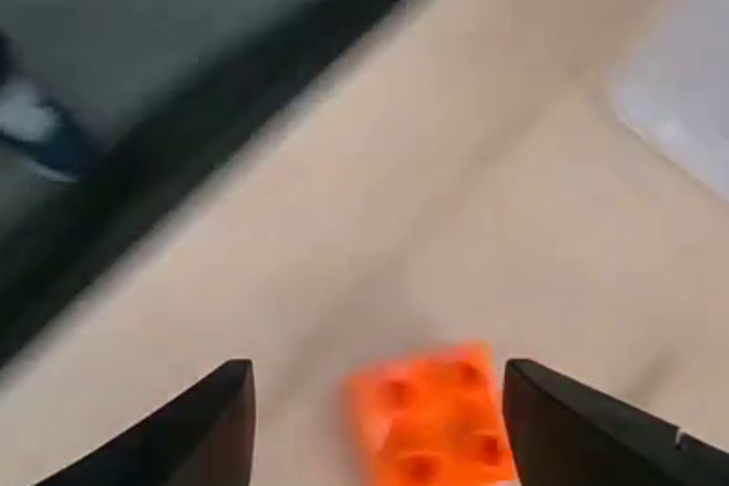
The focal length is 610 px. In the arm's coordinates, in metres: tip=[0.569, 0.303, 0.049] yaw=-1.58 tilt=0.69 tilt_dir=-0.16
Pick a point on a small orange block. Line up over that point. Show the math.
Small orange block: pixel (423, 410)
Spot straight below the gripper: (356, 405)
Gap right in the image ≈ 0.014 m
Gap up in the image ≈ -0.002 m
Image right, in the arm's axes = (cos(yaw), sin(yaw)) = (cos(-1.58), sin(-1.58)) = (-0.009, -1.000)
Image up, in the arm's axes = (-sin(yaw), cos(yaw)) = (1.000, -0.009)
Move = gap right * image right + gap up * image up = 0.014 * (-0.009, -1.000) + (-0.002) * (1.000, -0.009) = (-0.002, -0.014) m
Goal = tip + move = (0.569, 0.303) + (-0.002, -0.014) = (0.567, 0.289) m
Distance to move = sqrt((-0.002)^2 + (-0.014)^2) = 0.014 m
Lined up to begin with (within 0.02 m)? 0.014 < 0.02, so yes
